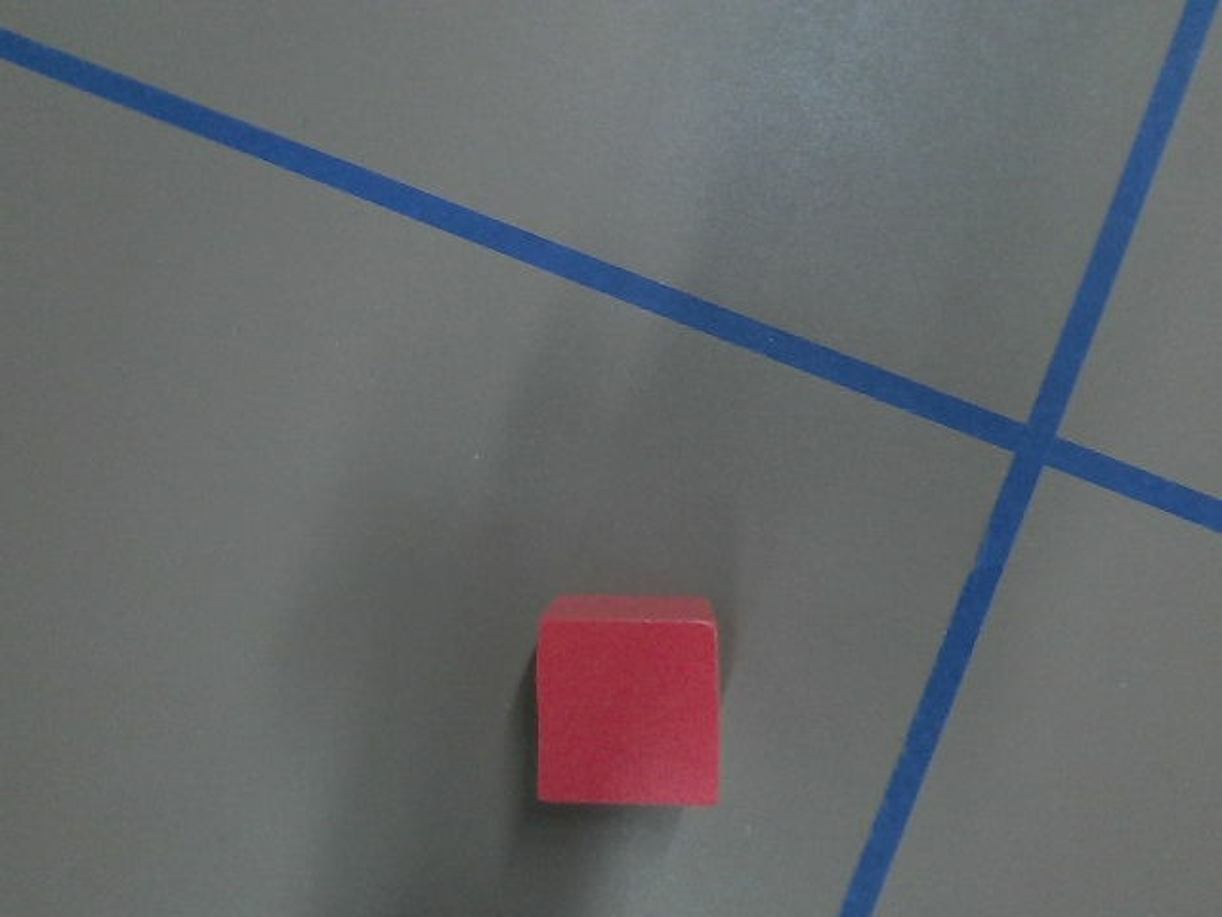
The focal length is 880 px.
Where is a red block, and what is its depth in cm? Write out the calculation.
Location: (625, 677)
Opposite edges: (539, 701), (718, 701)
Span in the image = 718 − 539 = 179 px
Physical span ≈ 4.9 cm
Distance from the camera = focal length × physical span / span in the image = 880 × 4.9 / 179 = 24.1 cm
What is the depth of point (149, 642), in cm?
29.8
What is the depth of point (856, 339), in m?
0.294
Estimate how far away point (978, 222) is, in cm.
29.4
